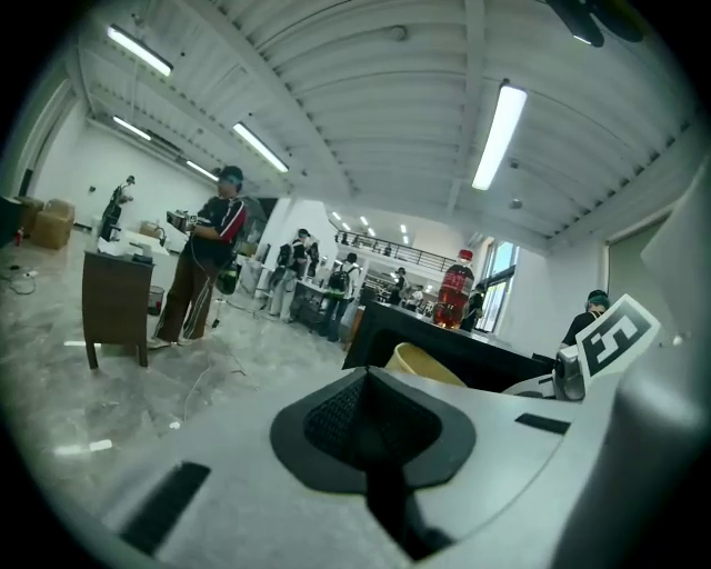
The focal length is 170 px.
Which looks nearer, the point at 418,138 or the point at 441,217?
the point at 418,138

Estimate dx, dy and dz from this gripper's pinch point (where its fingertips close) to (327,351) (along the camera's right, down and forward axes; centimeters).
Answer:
(-49.9, 96.8, 229.7)

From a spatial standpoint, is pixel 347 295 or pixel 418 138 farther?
pixel 347 295

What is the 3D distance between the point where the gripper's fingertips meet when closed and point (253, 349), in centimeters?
216.7

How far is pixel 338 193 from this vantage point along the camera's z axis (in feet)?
10.81

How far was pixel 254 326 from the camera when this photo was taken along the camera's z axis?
7.396ft

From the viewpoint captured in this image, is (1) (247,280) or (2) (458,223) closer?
(2) (458,223)

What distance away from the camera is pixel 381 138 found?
5.603 ft

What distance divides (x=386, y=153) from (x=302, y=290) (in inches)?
110.39

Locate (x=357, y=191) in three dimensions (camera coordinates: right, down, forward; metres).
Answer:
(-0.053, -1.913, 3.214)

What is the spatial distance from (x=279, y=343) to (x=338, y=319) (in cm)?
114.4

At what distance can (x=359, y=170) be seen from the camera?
2.54 metres

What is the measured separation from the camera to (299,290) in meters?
3.31

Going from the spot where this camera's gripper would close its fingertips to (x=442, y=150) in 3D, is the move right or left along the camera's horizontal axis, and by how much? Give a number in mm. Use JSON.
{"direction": "right", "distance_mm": 964}

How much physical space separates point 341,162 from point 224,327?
306.3 cm

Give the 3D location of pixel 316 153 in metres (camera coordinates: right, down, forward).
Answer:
(-0.730, -2.180, 2.350)

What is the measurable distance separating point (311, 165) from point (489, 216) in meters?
3.30

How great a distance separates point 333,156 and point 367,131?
2.725 feet

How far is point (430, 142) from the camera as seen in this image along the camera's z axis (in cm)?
150.9

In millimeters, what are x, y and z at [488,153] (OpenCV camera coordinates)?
(1171, -1190, 1073)

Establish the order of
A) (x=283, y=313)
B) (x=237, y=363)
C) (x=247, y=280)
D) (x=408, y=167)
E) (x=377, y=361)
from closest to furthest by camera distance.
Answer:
1. (x=377, y=361)
2. (x=237, y=363)
3. (x=408, y=167)
4. (x=283, y=313)
5. (x=247, y=280)

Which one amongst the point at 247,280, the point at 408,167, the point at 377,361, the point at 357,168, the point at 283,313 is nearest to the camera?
the point at 377,361

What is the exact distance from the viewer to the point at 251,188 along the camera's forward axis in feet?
13.67

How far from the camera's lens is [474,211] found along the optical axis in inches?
94.41

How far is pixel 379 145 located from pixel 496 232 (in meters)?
2.32

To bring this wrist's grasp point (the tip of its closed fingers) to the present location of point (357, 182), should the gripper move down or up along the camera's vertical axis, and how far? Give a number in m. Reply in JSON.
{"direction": "up", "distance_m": 2.002}

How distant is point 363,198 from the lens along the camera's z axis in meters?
3.18
